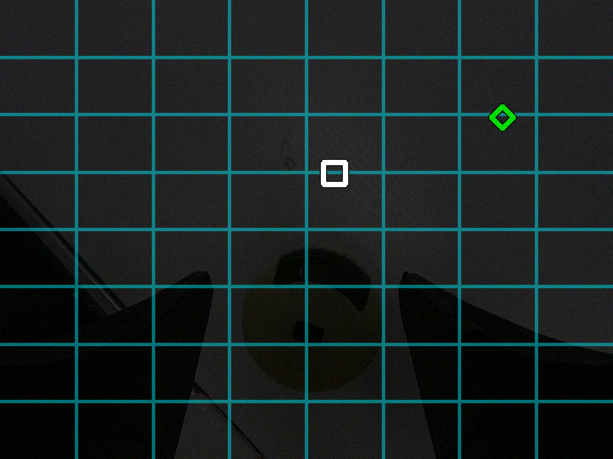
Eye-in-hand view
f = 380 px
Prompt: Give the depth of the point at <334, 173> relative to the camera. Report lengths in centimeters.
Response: 22.6

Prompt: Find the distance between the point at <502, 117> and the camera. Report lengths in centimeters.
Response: 21.9

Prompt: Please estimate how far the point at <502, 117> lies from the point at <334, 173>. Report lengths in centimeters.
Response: 10.3

